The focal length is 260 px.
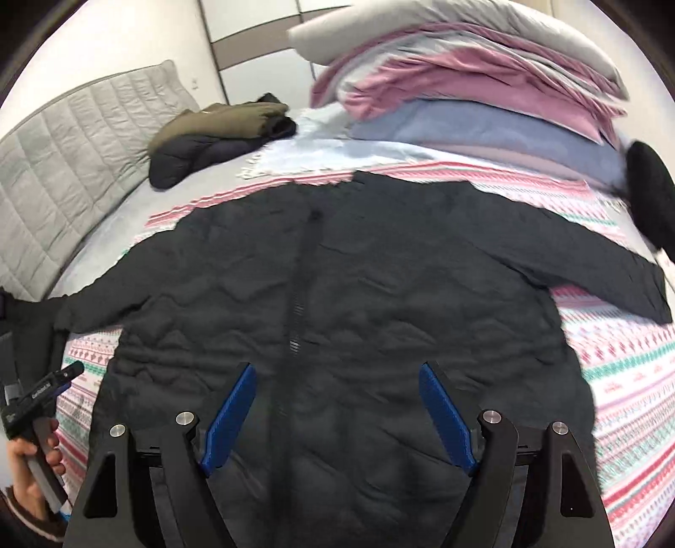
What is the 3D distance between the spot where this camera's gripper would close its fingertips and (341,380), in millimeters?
100

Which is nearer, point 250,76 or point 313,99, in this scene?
point 313,99

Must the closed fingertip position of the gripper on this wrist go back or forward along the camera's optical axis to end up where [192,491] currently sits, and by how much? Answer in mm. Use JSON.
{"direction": "back", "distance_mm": 87}

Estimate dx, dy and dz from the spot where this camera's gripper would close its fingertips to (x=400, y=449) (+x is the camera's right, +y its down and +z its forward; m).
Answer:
(0.047, 0.084, 0.042)

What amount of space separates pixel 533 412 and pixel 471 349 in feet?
0.283

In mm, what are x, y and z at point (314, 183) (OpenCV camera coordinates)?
(-48, -232, 518)

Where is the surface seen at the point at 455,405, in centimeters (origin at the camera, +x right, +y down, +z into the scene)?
(4.1, 3.9, 7.8)

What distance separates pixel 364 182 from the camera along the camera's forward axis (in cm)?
44.3

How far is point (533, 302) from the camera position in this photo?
0.758 feet

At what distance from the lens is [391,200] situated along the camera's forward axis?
390 mm

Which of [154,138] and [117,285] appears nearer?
[117,285]

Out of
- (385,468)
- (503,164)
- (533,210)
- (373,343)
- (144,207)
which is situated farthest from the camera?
(144,207)

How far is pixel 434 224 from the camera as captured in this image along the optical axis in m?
0.326

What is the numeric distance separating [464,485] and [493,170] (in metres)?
0.597

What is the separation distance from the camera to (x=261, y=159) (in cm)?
67.1

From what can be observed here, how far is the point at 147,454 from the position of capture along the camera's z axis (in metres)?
0.054

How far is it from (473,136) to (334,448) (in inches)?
26.28

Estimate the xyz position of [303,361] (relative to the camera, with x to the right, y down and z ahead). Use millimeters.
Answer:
(-32, 64, 239)

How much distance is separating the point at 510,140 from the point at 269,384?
69.2cm

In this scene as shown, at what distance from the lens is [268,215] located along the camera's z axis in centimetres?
39.7

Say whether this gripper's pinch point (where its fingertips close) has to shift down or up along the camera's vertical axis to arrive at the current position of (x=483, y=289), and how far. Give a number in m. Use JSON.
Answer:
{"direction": "up", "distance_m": 0.040}

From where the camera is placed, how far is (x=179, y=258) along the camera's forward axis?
33.8 cm

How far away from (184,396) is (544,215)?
558 mm

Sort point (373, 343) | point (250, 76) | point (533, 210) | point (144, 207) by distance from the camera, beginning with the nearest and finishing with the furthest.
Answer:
point (373, 343)
point (533, 210)
point (144, 207)
point (250, 76)

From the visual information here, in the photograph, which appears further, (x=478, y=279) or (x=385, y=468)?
(x=478, y=279)

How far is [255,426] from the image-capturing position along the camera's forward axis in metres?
0.199

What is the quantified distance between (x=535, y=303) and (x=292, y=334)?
0.883ft
